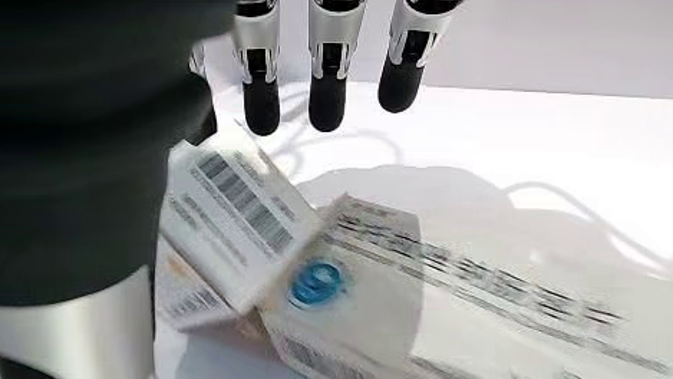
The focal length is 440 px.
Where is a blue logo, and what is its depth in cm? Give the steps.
Position in the image: (319, 282)
Edge pixels: (292, 284), (343, 284)
Apparent span = 343 - 292 = 51 px
True span ≈ 1.5 cm
Depth = focal length * true span / apparent span = 440 * 1.5 / 51 = 12.9 cm
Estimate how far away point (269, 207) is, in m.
0.13
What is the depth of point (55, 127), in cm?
5.1
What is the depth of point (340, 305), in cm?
11.7
